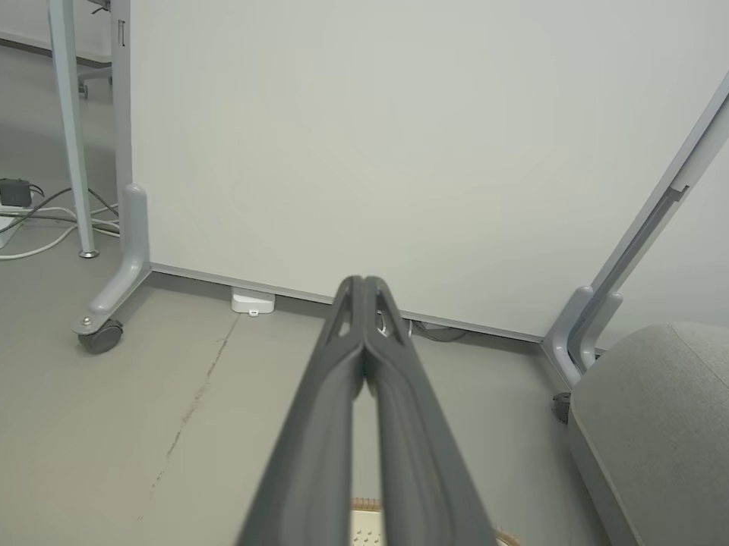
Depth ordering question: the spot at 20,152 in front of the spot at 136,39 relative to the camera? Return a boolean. False
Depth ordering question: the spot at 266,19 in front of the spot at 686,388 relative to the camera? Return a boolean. False
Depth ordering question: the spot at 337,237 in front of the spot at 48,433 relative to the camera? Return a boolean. False
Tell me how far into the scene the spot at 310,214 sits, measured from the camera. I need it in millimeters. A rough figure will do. 730 mm.
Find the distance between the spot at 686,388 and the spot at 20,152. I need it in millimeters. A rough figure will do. 1868 mm.
